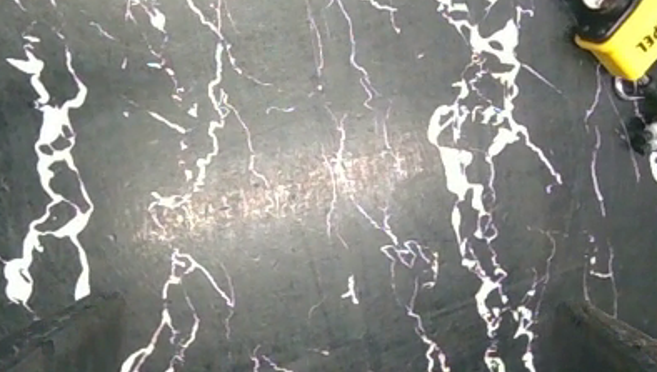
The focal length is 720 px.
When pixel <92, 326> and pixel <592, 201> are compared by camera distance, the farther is pixel <592, 201>.
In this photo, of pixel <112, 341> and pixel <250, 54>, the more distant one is pixel <250, 54>.
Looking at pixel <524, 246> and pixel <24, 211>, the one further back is pixel <524, 246>.
